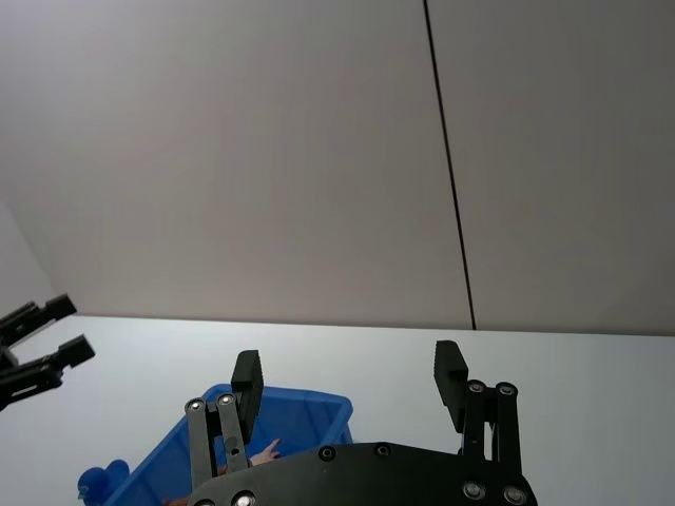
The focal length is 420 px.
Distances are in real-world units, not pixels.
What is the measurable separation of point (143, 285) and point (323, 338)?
42.7 cm

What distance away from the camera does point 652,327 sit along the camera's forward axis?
0.47m

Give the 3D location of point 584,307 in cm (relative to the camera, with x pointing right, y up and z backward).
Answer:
(29.8, -6.4, -49.2)

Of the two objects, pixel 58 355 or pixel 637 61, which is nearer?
pixel 58 355

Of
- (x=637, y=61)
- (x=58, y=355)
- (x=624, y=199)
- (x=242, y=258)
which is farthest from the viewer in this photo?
(x=242, y=258)

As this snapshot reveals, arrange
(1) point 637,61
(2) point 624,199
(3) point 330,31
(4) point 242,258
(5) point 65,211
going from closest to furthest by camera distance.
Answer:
(1) point 637,61, (2) point 624,199, (3) point 330,31, (4) point 242,258, (5) point 65,211

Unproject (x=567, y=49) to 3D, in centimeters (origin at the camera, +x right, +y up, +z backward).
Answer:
(22.0, 19.4, -38.9)

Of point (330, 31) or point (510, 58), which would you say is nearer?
point (510, 58)

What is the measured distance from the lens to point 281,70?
0.52m

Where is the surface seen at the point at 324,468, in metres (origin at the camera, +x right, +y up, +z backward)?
(-0.003, -0.056, -0.108)

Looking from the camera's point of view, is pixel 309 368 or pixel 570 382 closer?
pixel 570 382

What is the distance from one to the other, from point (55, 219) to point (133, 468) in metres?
0.60

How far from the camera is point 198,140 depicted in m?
0.62

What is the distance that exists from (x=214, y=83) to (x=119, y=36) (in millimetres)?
165

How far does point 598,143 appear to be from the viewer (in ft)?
1.35

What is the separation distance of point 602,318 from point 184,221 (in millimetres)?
630

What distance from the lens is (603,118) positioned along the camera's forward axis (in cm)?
40.1

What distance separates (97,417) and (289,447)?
32.9 cm

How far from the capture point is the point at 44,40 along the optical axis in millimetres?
649

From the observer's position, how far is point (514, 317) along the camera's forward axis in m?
0.54

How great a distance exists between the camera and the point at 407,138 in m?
0.49

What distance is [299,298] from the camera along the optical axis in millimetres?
683

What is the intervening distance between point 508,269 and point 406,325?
0.568 ft
